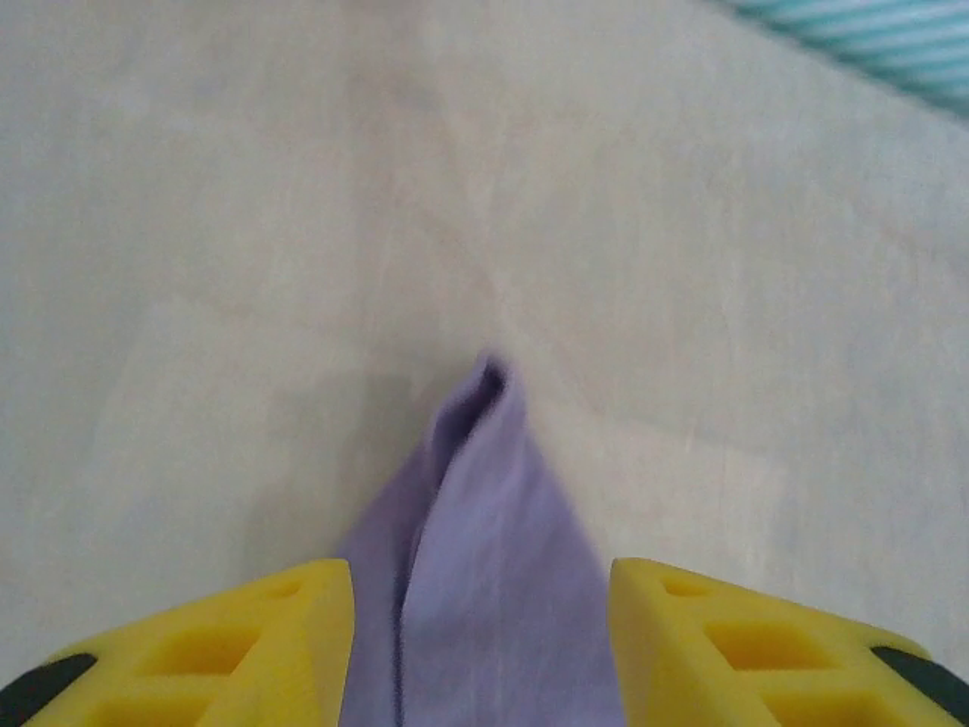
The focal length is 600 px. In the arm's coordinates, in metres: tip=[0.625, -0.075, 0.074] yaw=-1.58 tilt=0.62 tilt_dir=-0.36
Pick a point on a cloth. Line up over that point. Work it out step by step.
Cloth: pixel (479, 583)
Where the gripper would land: (434, 546)
Gap right in the picture ≈ 0.010 m
Gap up in the picture ≈ -0.009 m
Picture right, in the arm's axes = (cos(yaw), sin(yaw)) = (cos(-1.58), sin(-1.58)) = (-0.009, -1.000)
Picture up, in the arm's axes = (-sin(yaw), cos(yaw)) = (1.000, -0.009)
Move = gap right · picture right + gap up · picture up = 0.010 · (-0.009, -1.000) + (-0.009) · (1.000, -0.009) = (-0.009, -0.010) m
Target = tip + move = (0.625, -0.075) + (-0.009, -0.010) = (0.616, -0.085) m
Distance to move = √((-0.009)² + (-0.010)²) = 0.013 m
Lined up already (within 0.02 m)? 0.013 < 0.02, so yes
